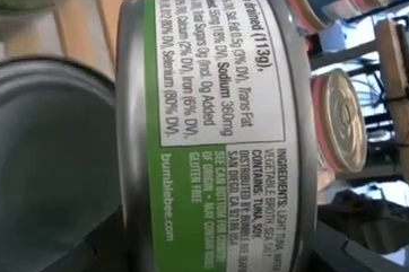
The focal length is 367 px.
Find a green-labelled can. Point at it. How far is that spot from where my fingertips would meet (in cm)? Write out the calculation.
Where the fingertips would meet: pixel (200, 213), depth ≈ 11.0 cm
Green-labelled can: pixel (215, 145), depth ≈ 6.4 cm
Ahead = object depth − fingertip depth = 6.4 − 11.0 = -4.6 cm
Right of the fingertips ≈ -0.2 cm
Down from the fingertips ≈ -2.0 cm
Straight-line distance = √(ahead² + right² + down²) = √((-4.6)² + (-0.2)² + (-2.0)²) = 5.0 cm
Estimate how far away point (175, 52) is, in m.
0.067
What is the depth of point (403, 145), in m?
1.610
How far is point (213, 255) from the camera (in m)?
0.068
